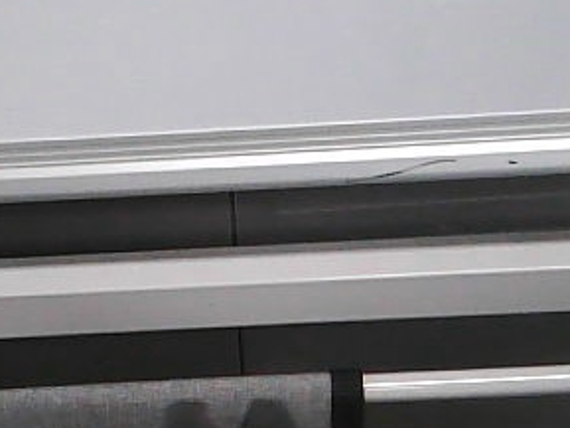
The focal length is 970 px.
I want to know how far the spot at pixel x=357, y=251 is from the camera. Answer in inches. 12.8 in.
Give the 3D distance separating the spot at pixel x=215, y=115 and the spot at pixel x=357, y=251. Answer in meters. 0.074 m.
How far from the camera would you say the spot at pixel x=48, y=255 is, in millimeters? 323 mm.
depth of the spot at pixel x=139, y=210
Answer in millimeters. 309 mm.
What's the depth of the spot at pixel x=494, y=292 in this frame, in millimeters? 328 mm.
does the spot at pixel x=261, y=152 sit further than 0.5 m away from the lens No.
